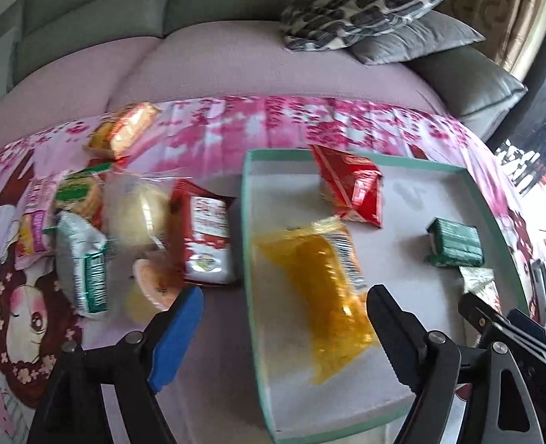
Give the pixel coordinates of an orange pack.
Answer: (324, 292)
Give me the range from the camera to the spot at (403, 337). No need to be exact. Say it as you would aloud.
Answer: Sixty-nine millimetres.
